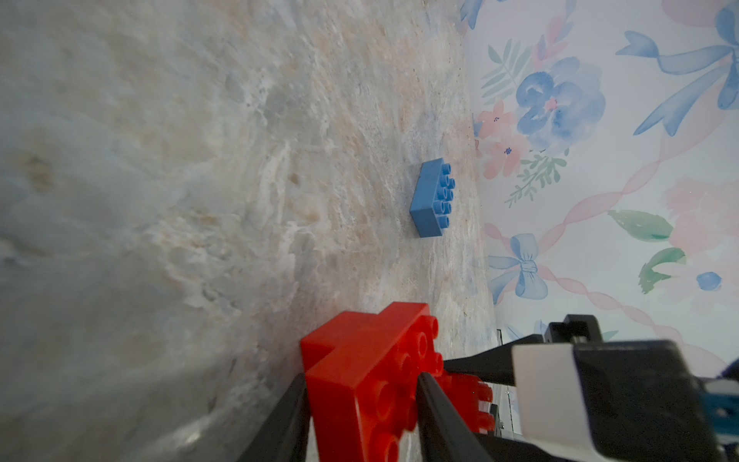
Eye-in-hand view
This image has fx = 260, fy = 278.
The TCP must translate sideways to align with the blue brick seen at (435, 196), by 0.058 m right.
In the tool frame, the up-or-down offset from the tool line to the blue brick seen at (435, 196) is 0.020 m up.
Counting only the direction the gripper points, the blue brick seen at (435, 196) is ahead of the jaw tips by 0.138 m.
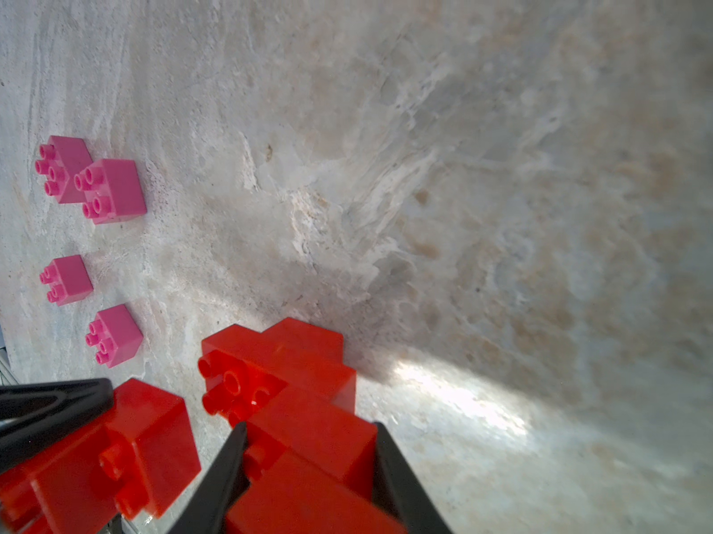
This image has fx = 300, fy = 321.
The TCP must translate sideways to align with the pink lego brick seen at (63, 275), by 0.210 m left.
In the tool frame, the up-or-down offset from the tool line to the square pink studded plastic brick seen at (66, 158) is 0.059 m up.
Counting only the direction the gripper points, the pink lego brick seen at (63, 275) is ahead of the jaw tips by 0.153 m.
